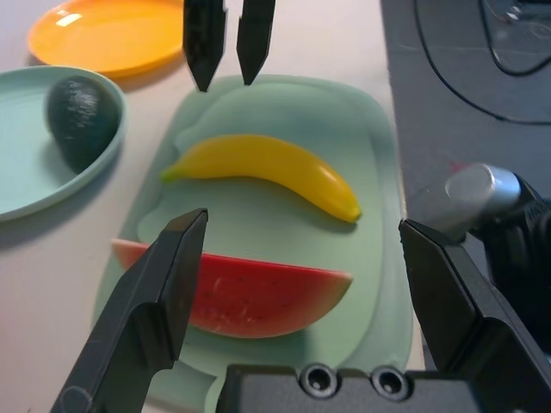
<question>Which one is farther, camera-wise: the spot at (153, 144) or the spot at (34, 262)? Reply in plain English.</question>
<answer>The spot at (153, 144) is the more distant one.</answer>
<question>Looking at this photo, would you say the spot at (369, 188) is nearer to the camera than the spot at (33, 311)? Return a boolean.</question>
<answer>False</answer>
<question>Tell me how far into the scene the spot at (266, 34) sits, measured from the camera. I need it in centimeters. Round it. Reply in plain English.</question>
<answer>26 centimetres.</answer>
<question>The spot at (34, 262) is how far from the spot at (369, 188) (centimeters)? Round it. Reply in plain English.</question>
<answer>It's about 27 centimetres.</answer>
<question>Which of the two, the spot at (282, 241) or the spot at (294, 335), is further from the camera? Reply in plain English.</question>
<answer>Probably the spot at (282, 241).</answer>
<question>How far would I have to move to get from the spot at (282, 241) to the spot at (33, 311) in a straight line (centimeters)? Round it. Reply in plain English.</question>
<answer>About 18 centimetres apart.</answer>
